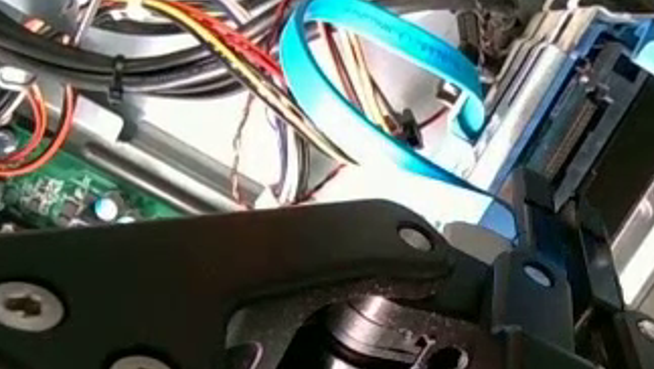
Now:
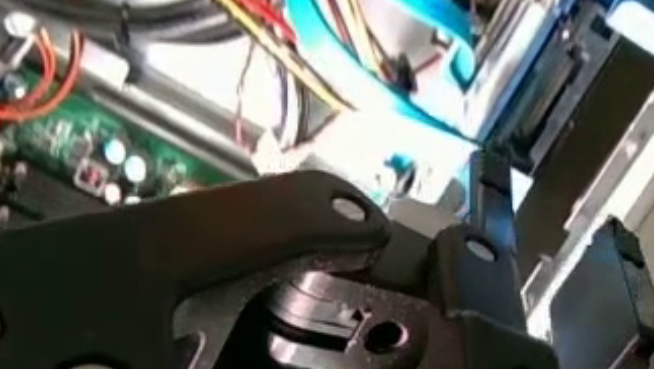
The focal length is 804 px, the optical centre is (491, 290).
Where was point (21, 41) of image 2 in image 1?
[11, 96]
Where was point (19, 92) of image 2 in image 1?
[8, 149]
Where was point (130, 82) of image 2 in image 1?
[124, 138]
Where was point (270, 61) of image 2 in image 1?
[269, 114]
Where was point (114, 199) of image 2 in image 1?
hidden
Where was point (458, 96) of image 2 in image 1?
[467, 148]
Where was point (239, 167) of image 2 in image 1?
hidden
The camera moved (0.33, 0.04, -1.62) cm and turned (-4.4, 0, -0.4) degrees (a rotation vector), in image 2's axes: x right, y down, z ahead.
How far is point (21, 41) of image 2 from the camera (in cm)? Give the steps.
Match in image 1: (11, 96)
Lens distortion: too large to triangulate
Estimated depth ≈ 28.2 cm
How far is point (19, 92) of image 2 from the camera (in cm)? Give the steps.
Match in image 1: (8, 149)
Lens distortion: too large to triangulate
Estimated depth ≈ 30.2 cm
